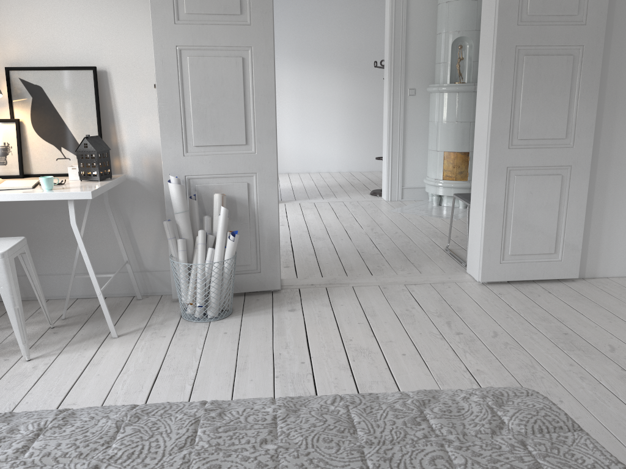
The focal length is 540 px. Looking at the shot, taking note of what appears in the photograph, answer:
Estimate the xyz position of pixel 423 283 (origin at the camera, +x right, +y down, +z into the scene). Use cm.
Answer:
(73, 34, 359)

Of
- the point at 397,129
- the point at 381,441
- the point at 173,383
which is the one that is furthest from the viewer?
the point at 397,129

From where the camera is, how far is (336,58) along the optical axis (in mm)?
8782

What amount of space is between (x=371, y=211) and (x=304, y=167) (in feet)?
11.2

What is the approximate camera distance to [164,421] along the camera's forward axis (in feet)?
3.34

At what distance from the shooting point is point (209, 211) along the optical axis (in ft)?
10.6

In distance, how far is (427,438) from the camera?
3.18ft

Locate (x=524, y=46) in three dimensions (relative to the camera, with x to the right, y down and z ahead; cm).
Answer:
(125, -110, 321)

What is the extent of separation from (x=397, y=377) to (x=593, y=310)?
1.44 metres

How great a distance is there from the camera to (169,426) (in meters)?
1.00

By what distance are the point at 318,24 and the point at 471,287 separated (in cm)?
638

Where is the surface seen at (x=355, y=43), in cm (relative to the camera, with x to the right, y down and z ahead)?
(69, -305, 875)

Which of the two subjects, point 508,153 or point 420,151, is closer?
point 508,153

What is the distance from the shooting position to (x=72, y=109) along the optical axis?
3.09m

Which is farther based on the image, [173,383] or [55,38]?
[55,38]

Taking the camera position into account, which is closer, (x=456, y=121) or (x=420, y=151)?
(x=456, y=121)

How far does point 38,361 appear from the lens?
2.57 m

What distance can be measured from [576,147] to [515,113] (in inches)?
18.1

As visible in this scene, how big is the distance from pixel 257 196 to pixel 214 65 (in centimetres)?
79

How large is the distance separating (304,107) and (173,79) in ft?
19.9

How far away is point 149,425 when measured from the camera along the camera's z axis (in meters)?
1.00

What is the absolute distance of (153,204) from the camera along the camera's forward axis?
331 cm

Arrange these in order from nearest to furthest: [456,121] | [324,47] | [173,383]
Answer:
[173,383] → [456,121] → [324,47]
